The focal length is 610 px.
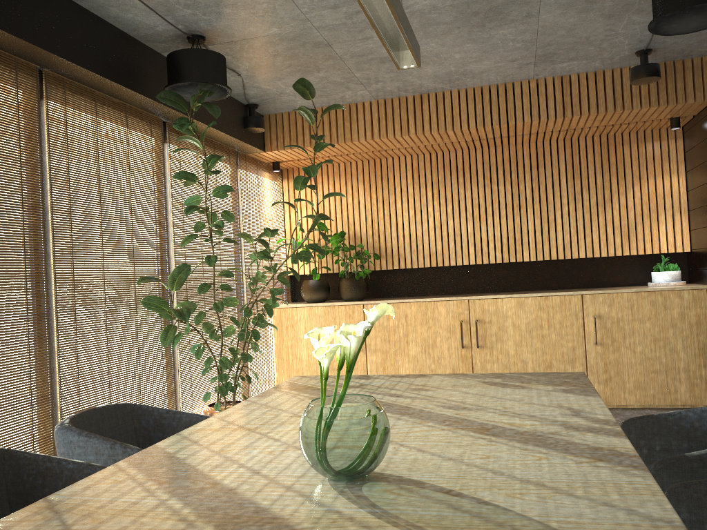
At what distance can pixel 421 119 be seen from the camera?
659 cm

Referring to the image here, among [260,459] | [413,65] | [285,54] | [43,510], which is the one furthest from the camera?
[285,54]

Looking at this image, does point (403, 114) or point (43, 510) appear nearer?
point (43, 510)

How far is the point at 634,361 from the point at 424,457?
5.22 meters

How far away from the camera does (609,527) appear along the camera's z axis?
4.80ft

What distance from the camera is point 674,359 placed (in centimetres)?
642

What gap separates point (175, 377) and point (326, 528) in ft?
13.8

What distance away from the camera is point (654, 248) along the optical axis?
703cm

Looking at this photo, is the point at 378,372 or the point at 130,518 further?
the point at 378,372

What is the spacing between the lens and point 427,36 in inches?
197

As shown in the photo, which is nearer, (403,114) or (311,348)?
(403,114)

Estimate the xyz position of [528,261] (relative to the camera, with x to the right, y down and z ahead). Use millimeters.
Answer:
(2168, -47, 7583)

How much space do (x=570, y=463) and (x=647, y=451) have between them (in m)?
1.09

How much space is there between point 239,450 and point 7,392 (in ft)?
6.84

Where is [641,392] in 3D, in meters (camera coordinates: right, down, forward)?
(3.06, 1.35, 6.50)

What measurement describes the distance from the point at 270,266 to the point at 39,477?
3.66m

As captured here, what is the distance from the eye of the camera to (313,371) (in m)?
7.45

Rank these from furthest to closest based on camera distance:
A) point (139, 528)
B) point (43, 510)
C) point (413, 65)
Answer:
point (413, 65)
point (43, 510)
point (139, 528)

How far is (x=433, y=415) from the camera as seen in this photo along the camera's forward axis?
273 centimetres

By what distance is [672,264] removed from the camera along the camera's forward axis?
22.5 ft

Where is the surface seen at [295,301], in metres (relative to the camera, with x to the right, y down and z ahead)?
(-0.80, 0.50, 8.37)

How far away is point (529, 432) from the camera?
7.72ft

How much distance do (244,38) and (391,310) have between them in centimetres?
353
